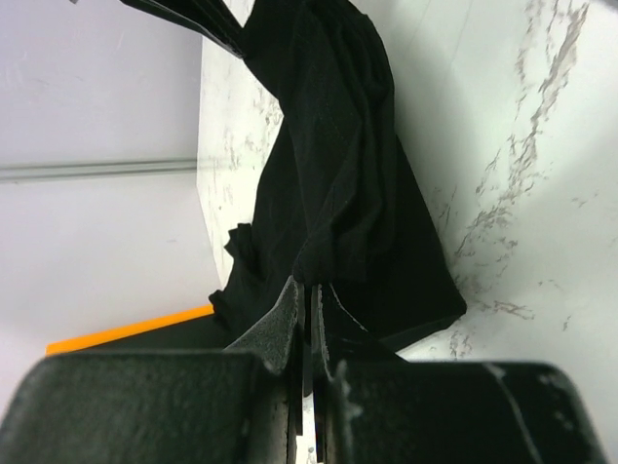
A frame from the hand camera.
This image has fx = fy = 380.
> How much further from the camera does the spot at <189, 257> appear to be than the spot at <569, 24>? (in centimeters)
69.9
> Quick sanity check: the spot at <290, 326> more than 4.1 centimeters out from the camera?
Yep
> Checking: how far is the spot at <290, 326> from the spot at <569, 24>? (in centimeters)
13.4
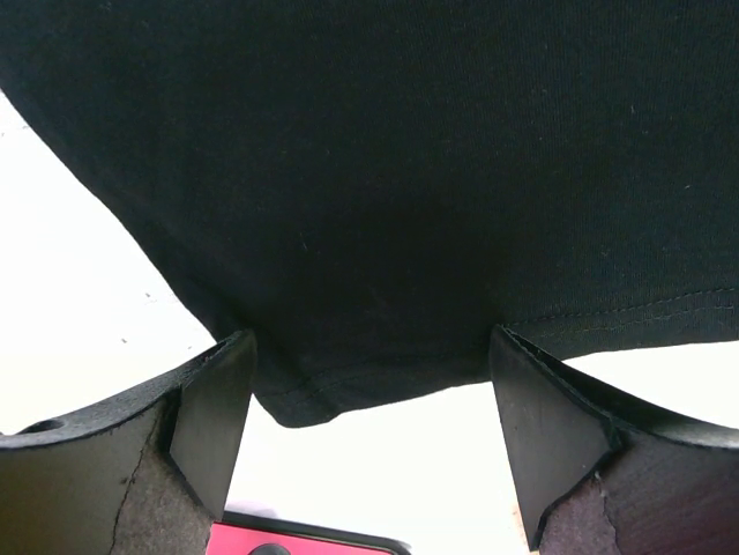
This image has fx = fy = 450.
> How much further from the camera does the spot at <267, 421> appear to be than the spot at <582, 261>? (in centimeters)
7.3
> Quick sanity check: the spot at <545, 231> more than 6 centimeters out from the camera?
Yep
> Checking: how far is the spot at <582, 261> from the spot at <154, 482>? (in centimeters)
11.2
